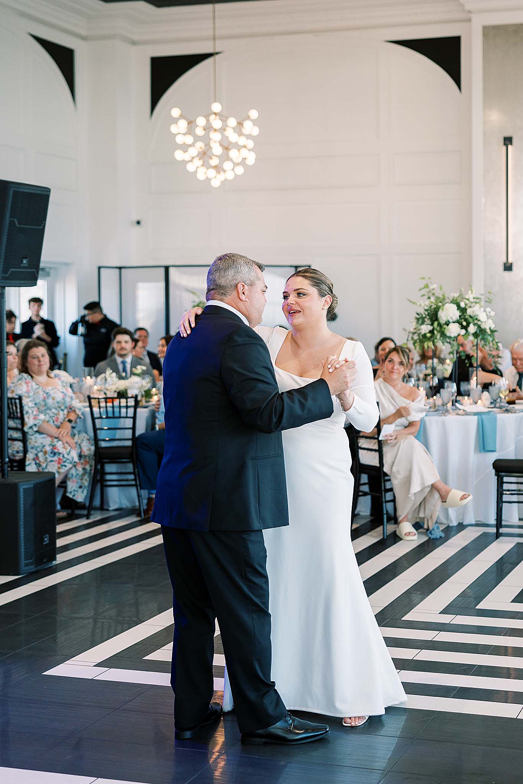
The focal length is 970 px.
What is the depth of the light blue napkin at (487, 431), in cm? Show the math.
Edges: (486, 412), (488, 452)
Physical size ≈ 30.6 cm
Size in the image = √((488 - 486)² + (452 - 412)²) = 40 px
Distance from the camera = focal length · physical size / size in the image = 970 · 30.6 / 40 = 742.0 cm
